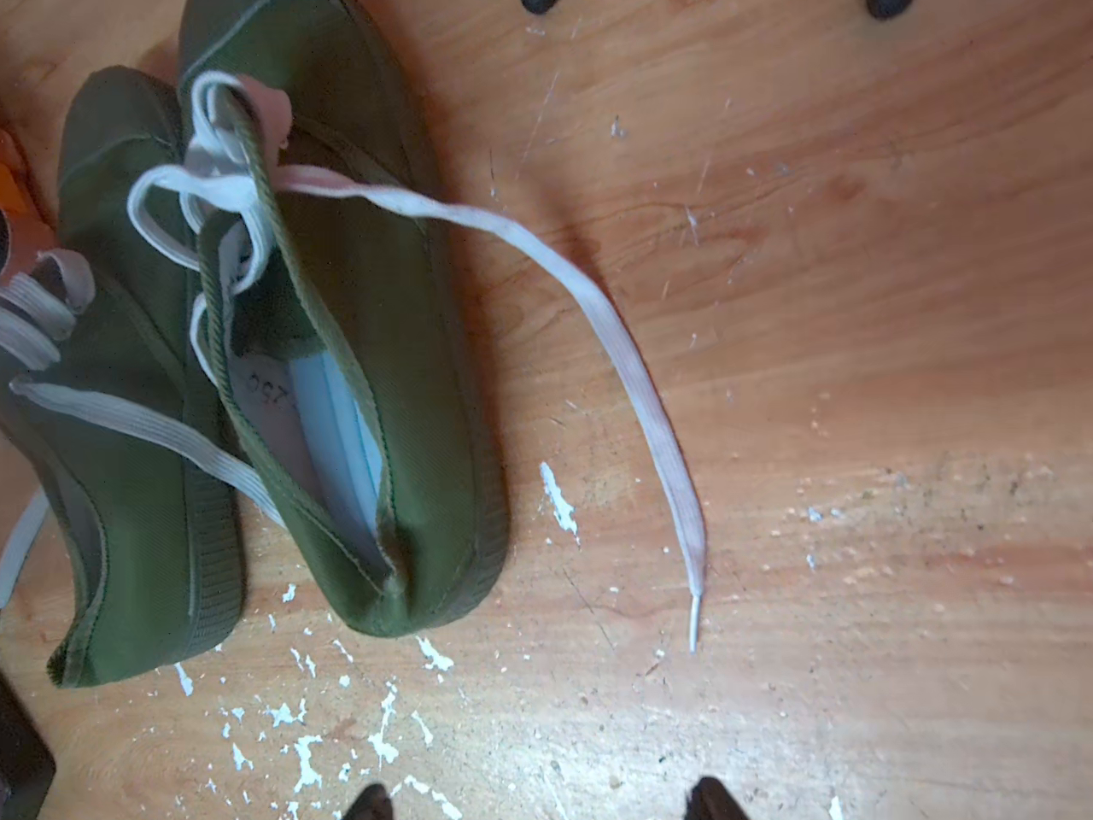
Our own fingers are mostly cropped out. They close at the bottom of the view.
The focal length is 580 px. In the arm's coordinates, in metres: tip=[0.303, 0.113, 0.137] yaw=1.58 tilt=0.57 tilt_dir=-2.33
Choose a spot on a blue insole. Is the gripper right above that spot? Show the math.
Blue insole: at (337, 419)
Going straight down, the gripper lands at: (692, 610)
Offset right in the image ~ -0.137 m
Offset up in the image ~ 0.063 m
Image right, in the arm's axes = (cos(yaw), sin(yaw)) = (cos(1.58), sin(1.58)) = (-0.009, 1.000)
Image up, in the arm's axes = (-sin(yaw), cos(yaw)) = (-1.000, -0.009)
Move = offset right * image right + offset up * image up = -0.137 * (-0.009, 1.000) + 0.063 * (-1.000, -0.009) = (-0.062, -0.138) m
New position = tip + move = (0.303, 0.113) + (-0.062, -0.138) = (0.241, -0.025) m
Length of the move = sqrt((-0.062)**2 + (-0.138)**2) = 0.151 m
Lined up (within 0.02 m)? 0.151 >= 0.02, so no
